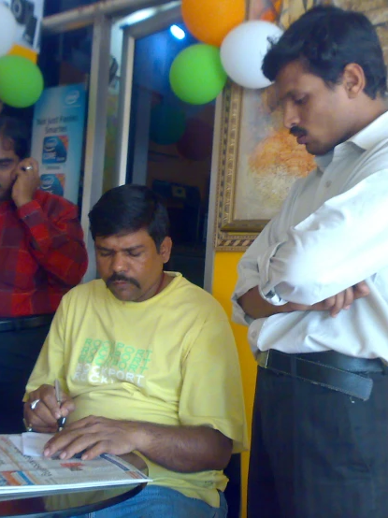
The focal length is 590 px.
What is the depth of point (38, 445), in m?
1.20
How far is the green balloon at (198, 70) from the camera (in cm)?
221.7
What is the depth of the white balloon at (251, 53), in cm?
201.6
